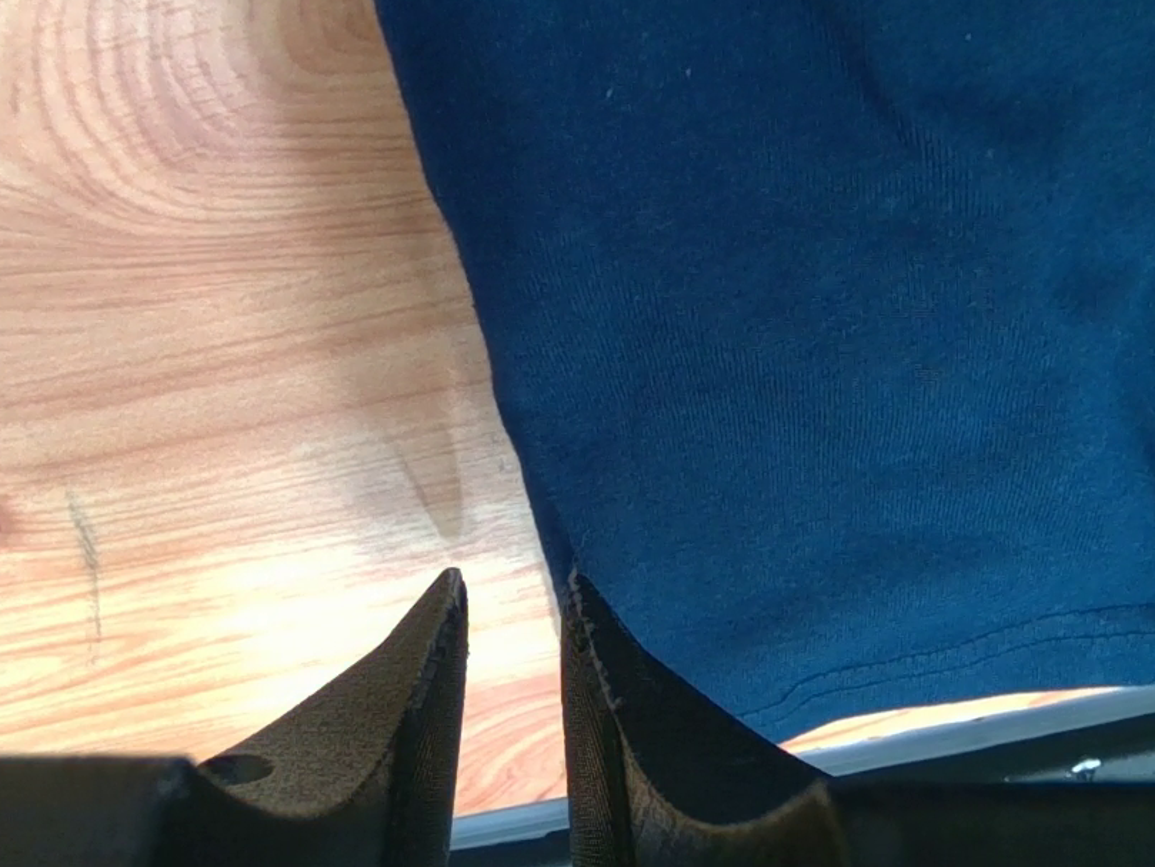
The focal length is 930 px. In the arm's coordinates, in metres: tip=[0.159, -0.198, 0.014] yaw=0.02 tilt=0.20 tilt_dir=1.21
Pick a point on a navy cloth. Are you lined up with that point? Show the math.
Navy cloth: pixel (878, 274)
Spot straight below the gripper: (508, 548)
Offset right in the picture ≈ 0.050 m
Offset up in the picture ≈ 0.052 m
Picture right, in the arm's axes = (cos(yaw), sin(yaw)) = (cos(0.02), sin(0.02)) = (1.000, 0.020)
Picture up, in the arm's axes = (-sin(yaw), cos(yaw)) = (-0.020, 1.000)
Move = offset right × picture right + offset up × picture up = 0.050 × (1.000, 0.020) + 0.052 × (-0.020, 1.000) = (0.049, 0.053) m
Goal = tip + move = (0.159, -0.198) + (0.049, 0.053) = (0.208, -0.145) m
Length of the move = √(0.049² + 0.053²) = 0.072 m
Lined up (within 0.02 m)? 0.072 ≥ 0.02, so no
